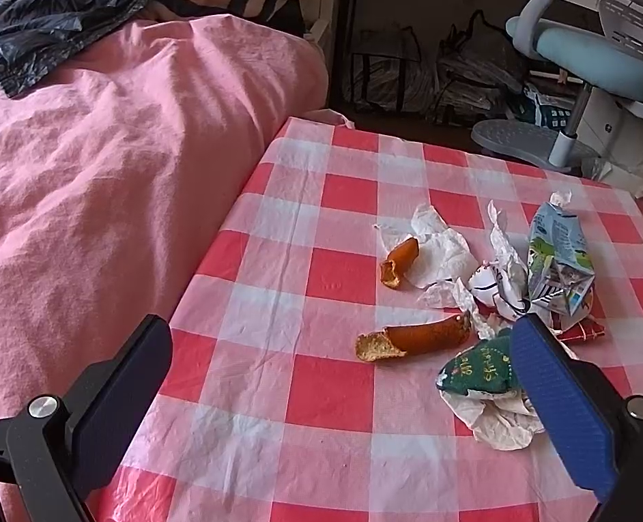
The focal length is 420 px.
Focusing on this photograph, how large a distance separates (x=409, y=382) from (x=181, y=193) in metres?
0.244

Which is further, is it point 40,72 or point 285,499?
point 40,72

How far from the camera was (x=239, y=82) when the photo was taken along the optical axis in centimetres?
48.9

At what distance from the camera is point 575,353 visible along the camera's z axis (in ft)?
0.996

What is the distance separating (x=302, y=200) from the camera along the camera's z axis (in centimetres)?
40.8

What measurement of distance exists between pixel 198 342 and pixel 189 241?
0.315 ft

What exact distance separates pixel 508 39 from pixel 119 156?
159.5 centimetres

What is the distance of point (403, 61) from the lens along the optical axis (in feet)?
4.319

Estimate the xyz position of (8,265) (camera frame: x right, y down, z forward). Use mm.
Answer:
(-223, 12, 239)

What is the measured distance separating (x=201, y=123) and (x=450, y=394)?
1.149ft

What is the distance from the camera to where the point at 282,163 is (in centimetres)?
44.3

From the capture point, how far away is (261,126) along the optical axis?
0.479m

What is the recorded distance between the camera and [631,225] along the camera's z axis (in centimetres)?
42.3

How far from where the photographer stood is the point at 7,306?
8.80 inches

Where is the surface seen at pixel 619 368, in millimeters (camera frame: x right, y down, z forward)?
(254, 104, 290)

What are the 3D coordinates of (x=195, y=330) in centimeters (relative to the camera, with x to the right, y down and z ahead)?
(-9.1, 5.2, 29.3)

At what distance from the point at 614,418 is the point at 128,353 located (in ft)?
0.343

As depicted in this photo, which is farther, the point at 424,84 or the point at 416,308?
the point at 424,84

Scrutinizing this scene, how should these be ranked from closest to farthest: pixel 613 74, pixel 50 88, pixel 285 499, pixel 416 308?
pixel 285 499 → pixel 416 308 → pixel 50 88 → pixel 613 74

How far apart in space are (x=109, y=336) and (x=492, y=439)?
0.267m

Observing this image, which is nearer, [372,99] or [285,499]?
[285,499]

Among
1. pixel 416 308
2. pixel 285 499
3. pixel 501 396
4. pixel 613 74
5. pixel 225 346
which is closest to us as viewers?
pixel 285 499

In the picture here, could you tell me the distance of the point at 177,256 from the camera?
1.072ft
